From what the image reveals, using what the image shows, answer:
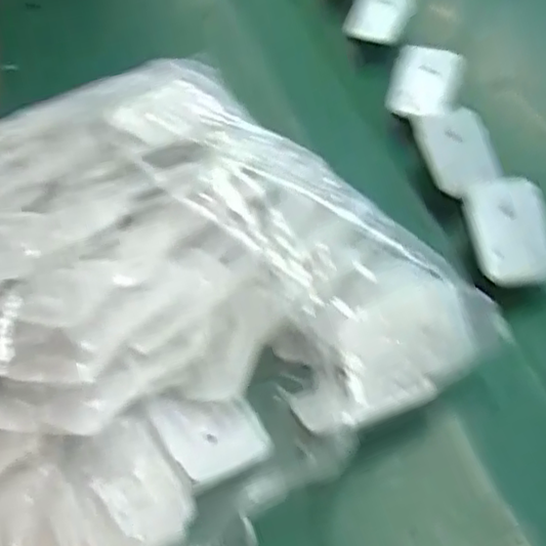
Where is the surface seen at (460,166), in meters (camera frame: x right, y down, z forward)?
(0.124, -0.071, 0.450)

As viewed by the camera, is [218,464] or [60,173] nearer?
[218,464]

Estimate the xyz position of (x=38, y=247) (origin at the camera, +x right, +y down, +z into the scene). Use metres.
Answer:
(-0.128, -0.014, 0.370)

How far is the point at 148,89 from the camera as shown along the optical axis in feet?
1.445

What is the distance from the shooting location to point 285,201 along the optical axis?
1.260 feet

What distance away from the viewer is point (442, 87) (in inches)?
20.38

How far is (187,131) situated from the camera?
41.1cm

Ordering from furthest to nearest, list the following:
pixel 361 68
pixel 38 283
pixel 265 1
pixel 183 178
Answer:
pixel 265 1
pixel 361 68
pixel 183 178
pixel 38 283

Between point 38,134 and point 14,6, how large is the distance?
86.4 centimetres

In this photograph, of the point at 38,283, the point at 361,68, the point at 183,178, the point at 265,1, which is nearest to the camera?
the point at 38,283

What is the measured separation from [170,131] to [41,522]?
8.92 inches

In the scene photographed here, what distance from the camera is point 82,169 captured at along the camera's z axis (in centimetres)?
40.9

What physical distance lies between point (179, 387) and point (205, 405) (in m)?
0.017

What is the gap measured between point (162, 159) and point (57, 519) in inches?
8.06

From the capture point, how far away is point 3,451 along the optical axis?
335mm

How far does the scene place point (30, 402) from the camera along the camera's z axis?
34.4cm

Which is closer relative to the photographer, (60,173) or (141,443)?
(141,443)

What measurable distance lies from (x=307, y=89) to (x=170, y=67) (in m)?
0.199

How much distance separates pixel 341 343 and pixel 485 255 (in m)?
0.118

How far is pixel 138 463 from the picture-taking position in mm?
321

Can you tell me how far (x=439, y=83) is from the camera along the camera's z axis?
0.517 m

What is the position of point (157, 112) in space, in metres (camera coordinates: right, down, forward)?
(-0.072, -0.100, 0.421)

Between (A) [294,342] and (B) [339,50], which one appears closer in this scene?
(A) [294,342]
